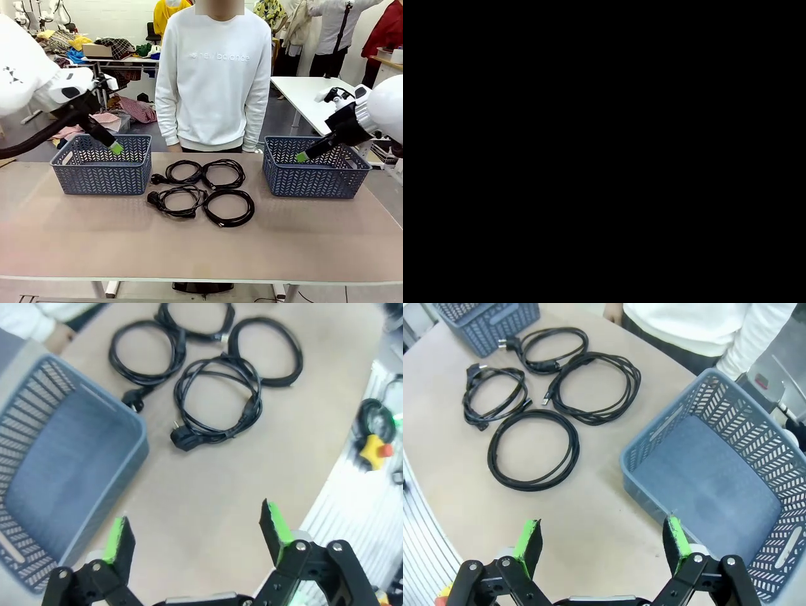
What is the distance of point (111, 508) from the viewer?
375 mm

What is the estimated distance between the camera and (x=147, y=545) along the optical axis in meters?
0.378

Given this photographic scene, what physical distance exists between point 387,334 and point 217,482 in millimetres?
1704

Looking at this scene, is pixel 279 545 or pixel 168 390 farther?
pixel 168 390

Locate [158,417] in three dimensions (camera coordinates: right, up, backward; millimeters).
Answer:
(-76, 65, -411)

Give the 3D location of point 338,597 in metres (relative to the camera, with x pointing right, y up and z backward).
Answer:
(0.057, -0.059, -0.074)

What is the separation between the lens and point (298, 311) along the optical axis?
481mm

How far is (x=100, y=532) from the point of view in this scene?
0.372 metres

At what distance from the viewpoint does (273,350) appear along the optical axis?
17.87 inches

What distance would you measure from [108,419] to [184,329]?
8.96 inches

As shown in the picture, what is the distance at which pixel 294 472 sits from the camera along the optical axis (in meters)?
0.421

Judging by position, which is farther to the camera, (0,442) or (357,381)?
(357,381)

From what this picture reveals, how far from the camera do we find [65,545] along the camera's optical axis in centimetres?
35.8

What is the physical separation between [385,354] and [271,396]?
1.329m

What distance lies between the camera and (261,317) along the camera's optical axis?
0.451 metres

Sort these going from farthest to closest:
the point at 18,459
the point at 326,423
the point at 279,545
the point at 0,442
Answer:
the point at 326,423
the point at 18,459
the point at 0,442
the point at 279,545

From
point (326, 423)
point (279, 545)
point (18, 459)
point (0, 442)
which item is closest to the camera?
point (279, 545)

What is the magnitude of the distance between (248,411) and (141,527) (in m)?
0.273

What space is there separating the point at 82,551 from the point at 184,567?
18.1cm

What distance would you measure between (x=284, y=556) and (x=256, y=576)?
353 millimetres

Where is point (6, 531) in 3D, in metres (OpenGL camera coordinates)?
(-0.341, -0.134, -0.299)

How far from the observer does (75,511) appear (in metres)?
0.370
